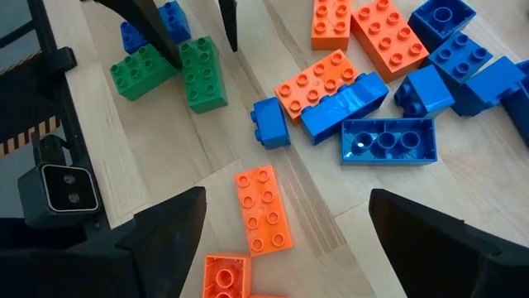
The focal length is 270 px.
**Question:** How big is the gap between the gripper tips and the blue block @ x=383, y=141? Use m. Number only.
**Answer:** 0.119

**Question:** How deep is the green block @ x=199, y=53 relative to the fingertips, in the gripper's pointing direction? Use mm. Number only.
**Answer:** 162

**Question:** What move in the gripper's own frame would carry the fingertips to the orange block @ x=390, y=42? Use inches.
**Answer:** right 3.4, up 2.4 and forward 5.1

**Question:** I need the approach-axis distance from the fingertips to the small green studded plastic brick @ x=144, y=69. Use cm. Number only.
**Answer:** 16.7

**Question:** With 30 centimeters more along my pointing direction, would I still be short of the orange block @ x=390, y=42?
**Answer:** No.

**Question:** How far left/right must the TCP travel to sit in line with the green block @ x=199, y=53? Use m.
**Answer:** left 0.071

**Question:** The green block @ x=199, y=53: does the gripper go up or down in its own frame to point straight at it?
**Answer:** up

